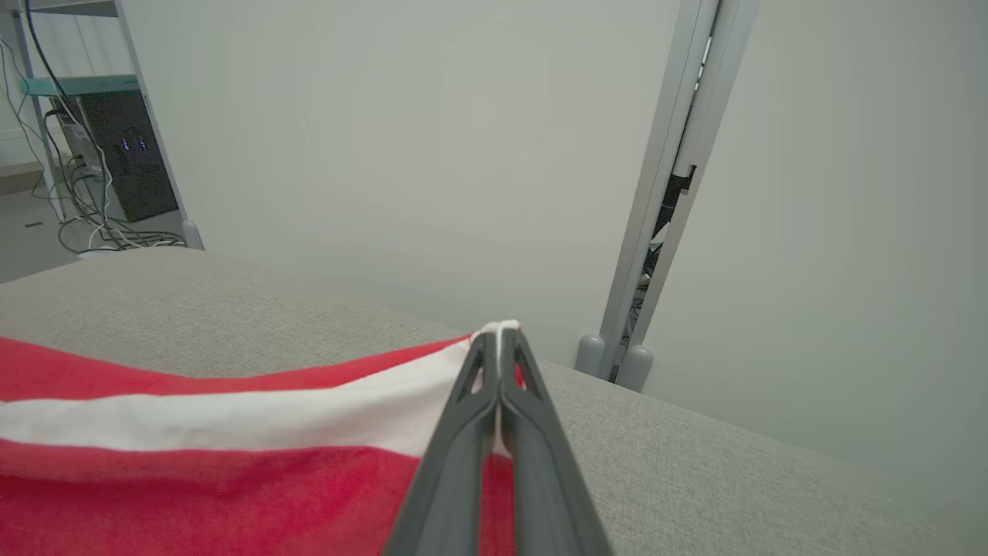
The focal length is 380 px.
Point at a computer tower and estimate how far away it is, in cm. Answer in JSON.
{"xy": [127, 154], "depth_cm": 127.6}
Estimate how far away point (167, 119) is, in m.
0.75
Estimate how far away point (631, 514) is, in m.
0.21
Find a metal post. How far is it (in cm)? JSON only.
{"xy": [651, 185], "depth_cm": 47.4}
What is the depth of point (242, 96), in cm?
65.4
